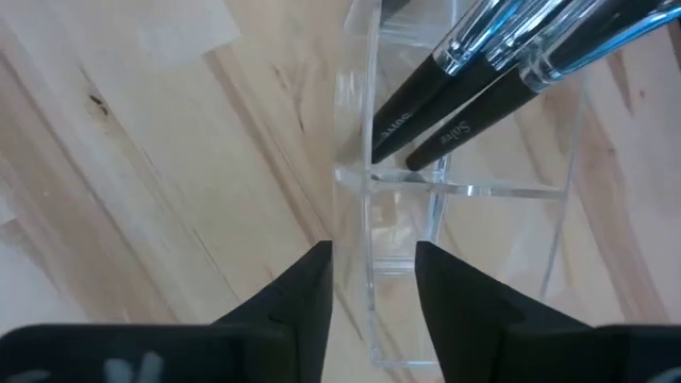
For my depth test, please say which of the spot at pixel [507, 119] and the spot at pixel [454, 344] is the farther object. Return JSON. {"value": "spot at pixel [507, 119]"}
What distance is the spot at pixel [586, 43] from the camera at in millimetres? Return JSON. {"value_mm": 96}
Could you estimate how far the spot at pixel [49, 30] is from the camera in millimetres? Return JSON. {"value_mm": 152}
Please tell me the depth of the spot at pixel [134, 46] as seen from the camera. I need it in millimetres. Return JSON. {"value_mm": 158}
